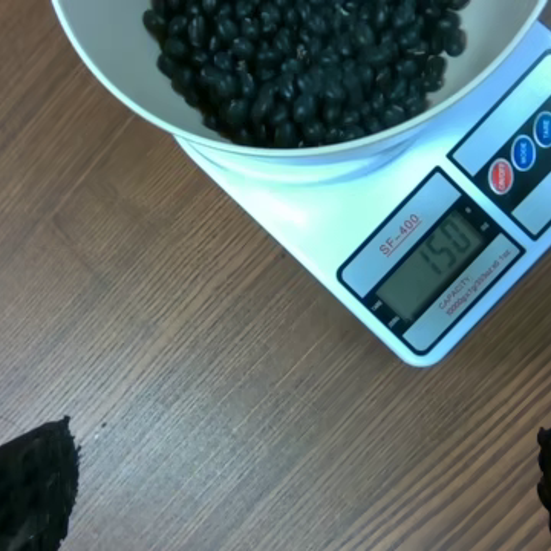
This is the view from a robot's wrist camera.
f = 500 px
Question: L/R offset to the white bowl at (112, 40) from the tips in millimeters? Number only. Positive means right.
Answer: -75

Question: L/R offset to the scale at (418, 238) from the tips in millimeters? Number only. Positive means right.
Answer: +44

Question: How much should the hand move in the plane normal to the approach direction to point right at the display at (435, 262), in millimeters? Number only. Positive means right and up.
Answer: [+52, -20]

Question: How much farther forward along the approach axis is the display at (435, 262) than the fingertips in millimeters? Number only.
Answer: 133

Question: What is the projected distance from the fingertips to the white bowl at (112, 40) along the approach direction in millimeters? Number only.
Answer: 126

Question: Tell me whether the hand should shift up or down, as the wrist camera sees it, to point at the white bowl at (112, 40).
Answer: up

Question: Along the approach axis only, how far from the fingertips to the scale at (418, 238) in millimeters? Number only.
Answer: 137

